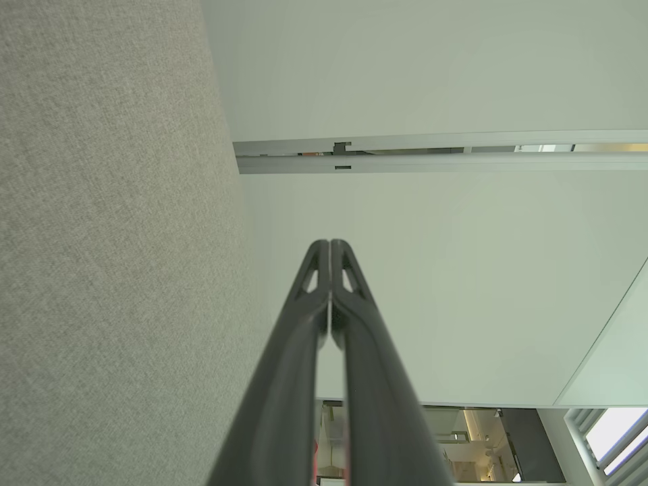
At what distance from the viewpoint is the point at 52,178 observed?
0.15 meters

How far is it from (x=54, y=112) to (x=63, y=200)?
1.65 inches

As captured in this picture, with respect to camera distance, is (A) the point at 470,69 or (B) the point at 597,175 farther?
(B) the point at 597,175

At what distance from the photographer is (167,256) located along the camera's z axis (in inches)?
9.37

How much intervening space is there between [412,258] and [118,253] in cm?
72.5

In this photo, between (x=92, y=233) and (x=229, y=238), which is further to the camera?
(x=229, y=238)

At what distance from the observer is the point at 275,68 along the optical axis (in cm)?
58.5

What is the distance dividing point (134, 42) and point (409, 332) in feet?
3.14

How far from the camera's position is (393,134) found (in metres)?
0.65

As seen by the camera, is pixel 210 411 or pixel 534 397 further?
pixel 534 397

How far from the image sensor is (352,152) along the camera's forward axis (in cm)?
68.0

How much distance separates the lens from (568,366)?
41.80 inches

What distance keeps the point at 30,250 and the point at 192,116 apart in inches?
7.06

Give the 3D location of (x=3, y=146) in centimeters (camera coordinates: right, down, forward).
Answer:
(-13.1, -3.9, 12.5)

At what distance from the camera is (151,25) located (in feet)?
0.72

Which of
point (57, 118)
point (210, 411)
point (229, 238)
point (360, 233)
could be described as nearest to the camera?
point (57, 118)

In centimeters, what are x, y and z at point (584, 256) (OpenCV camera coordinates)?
(64.8, 3.4, 80.9)

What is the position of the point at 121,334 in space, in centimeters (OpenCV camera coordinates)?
(-12.1, 5.5, 19.3)

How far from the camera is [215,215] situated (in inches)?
12.59

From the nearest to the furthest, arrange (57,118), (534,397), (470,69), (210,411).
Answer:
(57,118) < (210,411) < (470,69) < (534,397)

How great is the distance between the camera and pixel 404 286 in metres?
0.88

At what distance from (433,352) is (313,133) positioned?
0.77 m
